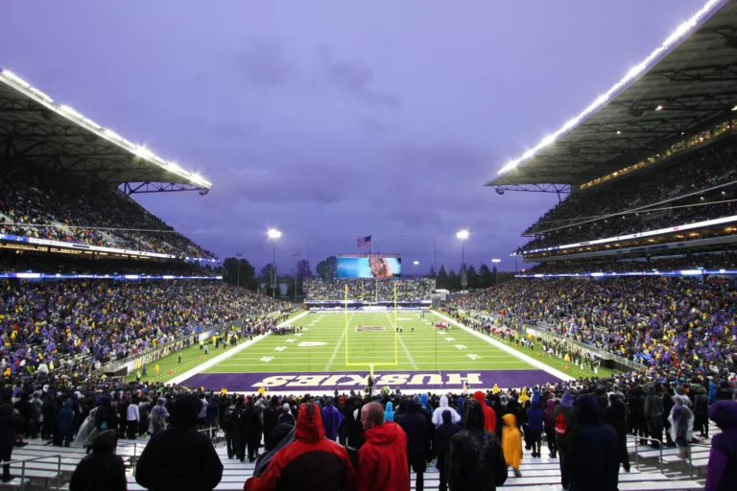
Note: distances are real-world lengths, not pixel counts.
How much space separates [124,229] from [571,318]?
34.9 m

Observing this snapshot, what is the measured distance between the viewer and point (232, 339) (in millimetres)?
33812

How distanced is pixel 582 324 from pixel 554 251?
2387cm

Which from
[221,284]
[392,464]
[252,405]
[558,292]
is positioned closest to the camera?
[392,464]

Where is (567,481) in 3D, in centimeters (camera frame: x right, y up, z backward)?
(206, -244, -473)

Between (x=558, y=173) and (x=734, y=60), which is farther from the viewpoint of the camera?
(x=558, y=173)

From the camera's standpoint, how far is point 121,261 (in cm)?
4097

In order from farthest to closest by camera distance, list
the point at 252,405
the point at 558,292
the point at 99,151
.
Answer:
1. the point at 558,292
2. the point at 99,151
3. the point at 252,405

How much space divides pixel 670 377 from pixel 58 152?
41452mm

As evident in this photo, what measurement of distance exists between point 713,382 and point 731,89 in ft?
76.7

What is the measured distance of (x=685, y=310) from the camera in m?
25.2

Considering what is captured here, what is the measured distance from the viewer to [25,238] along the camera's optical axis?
25.7 meters

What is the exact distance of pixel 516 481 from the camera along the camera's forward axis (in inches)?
253

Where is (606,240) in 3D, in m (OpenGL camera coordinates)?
(19.75, 0.44, -37.91)

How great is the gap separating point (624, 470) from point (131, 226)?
1728 inches

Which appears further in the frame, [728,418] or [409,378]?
[409,378]

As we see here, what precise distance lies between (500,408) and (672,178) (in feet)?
115

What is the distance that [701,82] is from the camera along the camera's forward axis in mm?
25391

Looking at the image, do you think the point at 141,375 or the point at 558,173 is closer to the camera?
the point at 141,375

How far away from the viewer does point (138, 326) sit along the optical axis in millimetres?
28516

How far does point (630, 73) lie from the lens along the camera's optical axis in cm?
2356

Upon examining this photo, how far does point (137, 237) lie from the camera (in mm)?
40906

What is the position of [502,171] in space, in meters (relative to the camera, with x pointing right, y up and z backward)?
(13.62, 7.57, -46.59)
